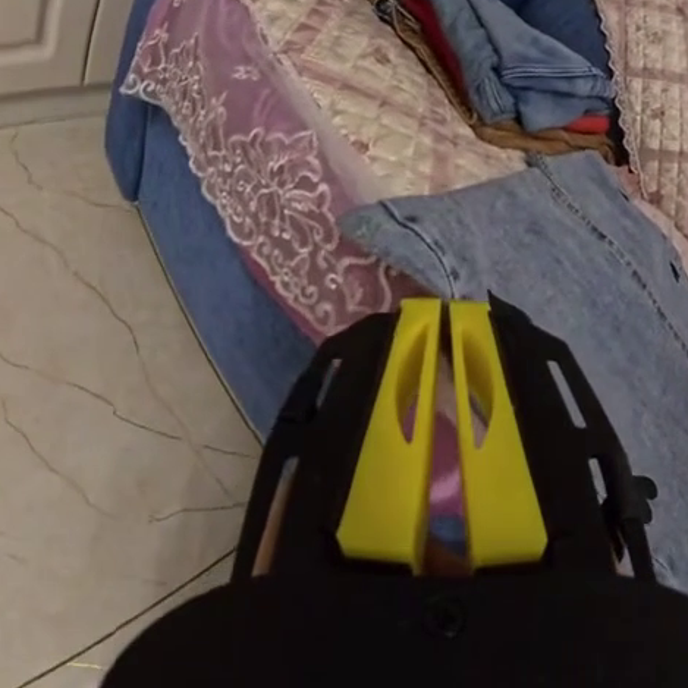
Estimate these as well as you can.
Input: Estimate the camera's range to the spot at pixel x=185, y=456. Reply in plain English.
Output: The estimated depth of the spot at pixel x=185, y=456 from the camera is 219.0 centimetres.
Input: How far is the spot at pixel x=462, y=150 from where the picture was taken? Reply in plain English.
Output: Along the camera's viewing axis, the spot at pixel x=462, y=150 is 115.3 centimetres out.
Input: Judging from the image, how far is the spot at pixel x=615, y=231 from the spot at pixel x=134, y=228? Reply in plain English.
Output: The distance separating the spot at pixel x=615, y=231 and the spot at pixel x=134, y=228 is roughly 280.0 centimetres.
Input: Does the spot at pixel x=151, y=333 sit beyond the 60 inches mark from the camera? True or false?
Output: True.
